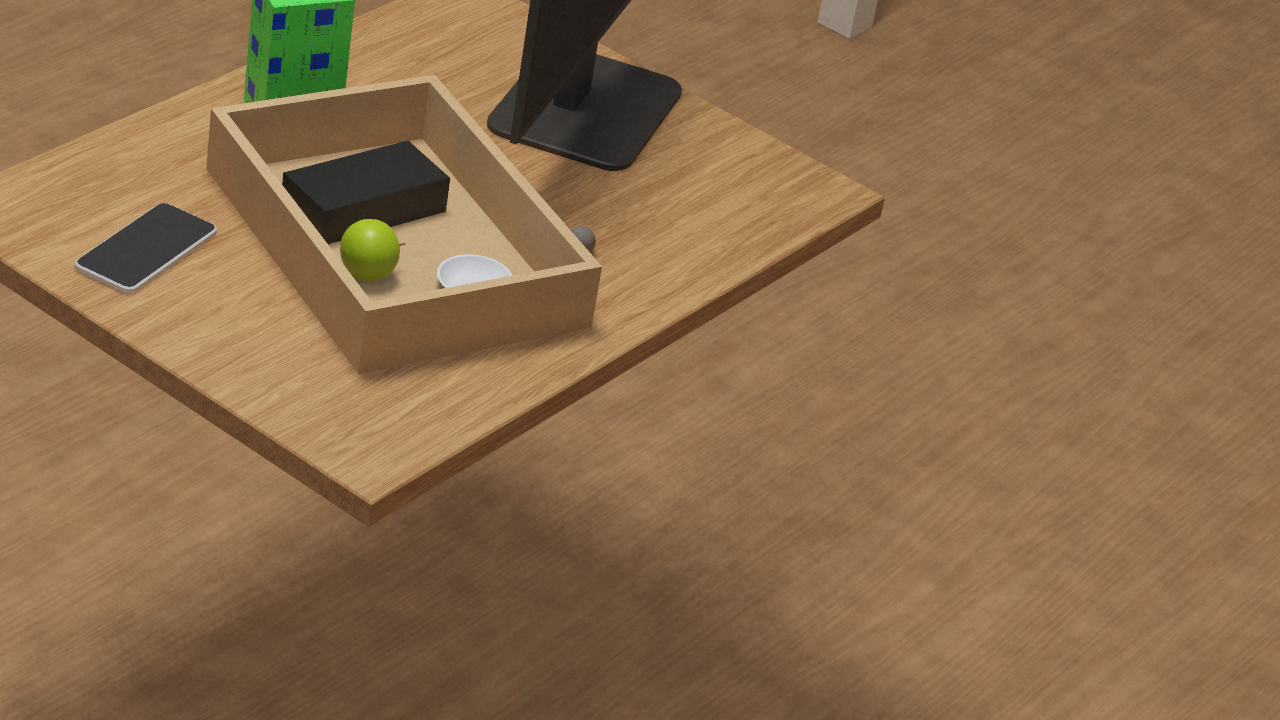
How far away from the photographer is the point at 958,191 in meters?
4.912

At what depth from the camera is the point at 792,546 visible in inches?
161.12

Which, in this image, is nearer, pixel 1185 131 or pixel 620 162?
pixel 620 162

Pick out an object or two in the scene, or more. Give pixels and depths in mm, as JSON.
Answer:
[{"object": "phone", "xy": [145, 248], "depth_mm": 3030}, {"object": "box", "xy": [369, 189], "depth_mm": 3108}]

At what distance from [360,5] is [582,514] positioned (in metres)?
1.370

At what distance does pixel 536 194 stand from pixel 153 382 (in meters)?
0.451

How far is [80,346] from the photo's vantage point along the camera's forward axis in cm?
421.8

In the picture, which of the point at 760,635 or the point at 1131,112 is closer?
the point at 760,635

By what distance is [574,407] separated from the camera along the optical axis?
4275mm

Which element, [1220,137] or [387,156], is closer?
[387,156]

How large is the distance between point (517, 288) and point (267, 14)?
462 millimetres

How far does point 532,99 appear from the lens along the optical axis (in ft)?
10.291

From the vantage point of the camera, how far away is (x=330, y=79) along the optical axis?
3256 mm

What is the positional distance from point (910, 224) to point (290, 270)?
194.8cm

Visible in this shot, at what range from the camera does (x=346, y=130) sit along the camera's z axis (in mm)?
3227

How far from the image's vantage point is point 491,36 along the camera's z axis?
11.471 feet

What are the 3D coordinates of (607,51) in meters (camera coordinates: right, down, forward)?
(-0.038, -0.359, 3.508)

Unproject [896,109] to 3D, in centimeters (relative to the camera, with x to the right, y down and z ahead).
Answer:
(43.3, -42.3, 509.9)
